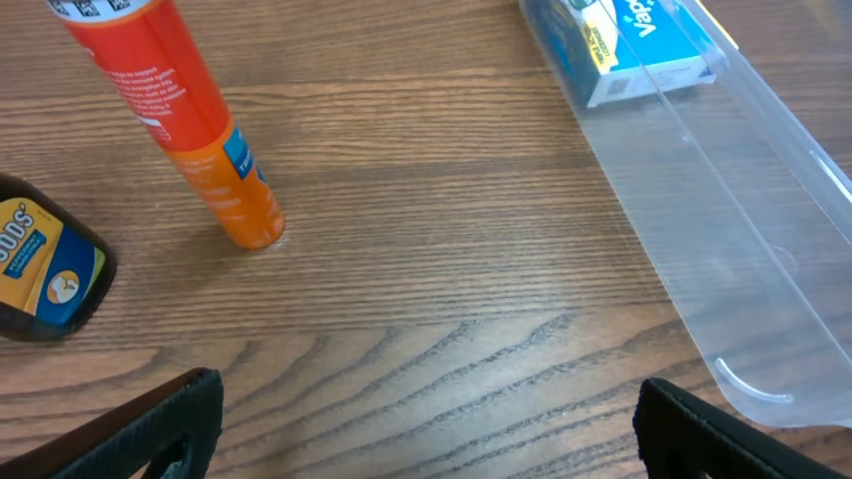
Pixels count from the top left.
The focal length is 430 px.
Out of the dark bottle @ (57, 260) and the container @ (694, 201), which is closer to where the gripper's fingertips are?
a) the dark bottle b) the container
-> a)
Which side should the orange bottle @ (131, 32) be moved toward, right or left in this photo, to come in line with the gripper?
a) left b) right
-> b)
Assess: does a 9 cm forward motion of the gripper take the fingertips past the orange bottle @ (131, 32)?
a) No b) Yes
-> b)
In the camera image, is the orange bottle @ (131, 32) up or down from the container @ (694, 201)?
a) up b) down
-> a)
